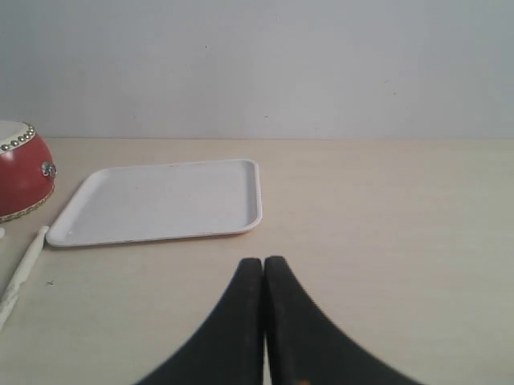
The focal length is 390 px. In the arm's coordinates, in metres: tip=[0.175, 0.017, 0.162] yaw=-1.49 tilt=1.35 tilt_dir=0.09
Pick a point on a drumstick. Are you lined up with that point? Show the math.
Drumstick: at (20, 276)
Spot straight below the gripper: below the image
Gap right in the image ≈ -0.264 m
Gap up in the image ≈ 0.226 m
Image right, in the arm's axes = (cos(yaw), sin(yaw)) = (cos(-1.49), sin(-1.49)) = (0.081, -0.997)
Image up, in the arm's axes = (-sin(yaw), cos(yaw)) = (0.997, 0.081)
Move = gap right · image right + gap up · image up = -0.264 · (0.081, -0.997) + 0.226 · (0.997, 0.081) = (0.204, 0.282) m
New position = tip + move = (0.175, 0.017) + (0.204, 0.282) = (0.379, 0.299) m
Length of the move = √(0.204² + 0.282²) = 0.348 m
Lined up (within 0.02 m)? 0.348 ≥ 0.02, so no
